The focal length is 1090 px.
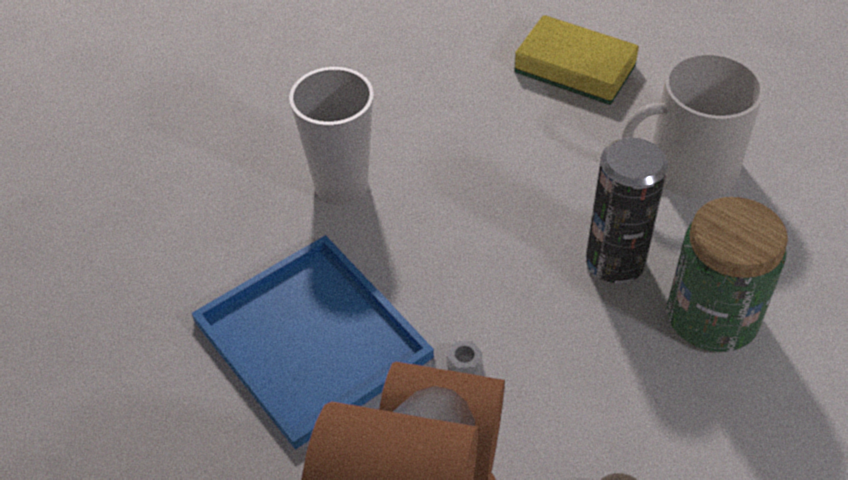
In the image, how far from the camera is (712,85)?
1.008m

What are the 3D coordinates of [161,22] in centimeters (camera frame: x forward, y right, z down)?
(118.6, -28.7, -23.8)

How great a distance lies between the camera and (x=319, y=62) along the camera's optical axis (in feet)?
3.738

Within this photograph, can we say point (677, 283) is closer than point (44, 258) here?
Yes

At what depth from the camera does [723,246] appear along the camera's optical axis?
0.823 metres

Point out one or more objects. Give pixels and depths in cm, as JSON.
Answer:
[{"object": "tray", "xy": [310, 337], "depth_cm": 91.3}, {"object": "nut", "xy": [464, 350], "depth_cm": 89.8}]

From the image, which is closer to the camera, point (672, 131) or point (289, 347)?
point (289, 347)

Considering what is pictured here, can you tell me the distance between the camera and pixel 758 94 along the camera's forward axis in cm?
95.8

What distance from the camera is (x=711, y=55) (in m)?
0.982

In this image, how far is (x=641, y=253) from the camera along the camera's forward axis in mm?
916

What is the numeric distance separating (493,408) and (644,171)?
0.899ft

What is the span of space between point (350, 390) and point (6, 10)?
0.640 metres

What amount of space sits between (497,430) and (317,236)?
344 millimetres

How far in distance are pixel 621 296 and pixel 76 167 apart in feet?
1.743

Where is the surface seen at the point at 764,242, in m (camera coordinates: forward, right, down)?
(0.825, 0.259, 0.002)

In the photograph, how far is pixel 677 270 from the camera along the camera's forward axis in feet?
2.878

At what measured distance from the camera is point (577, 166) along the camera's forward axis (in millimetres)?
1037

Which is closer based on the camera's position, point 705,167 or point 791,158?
point 705,167
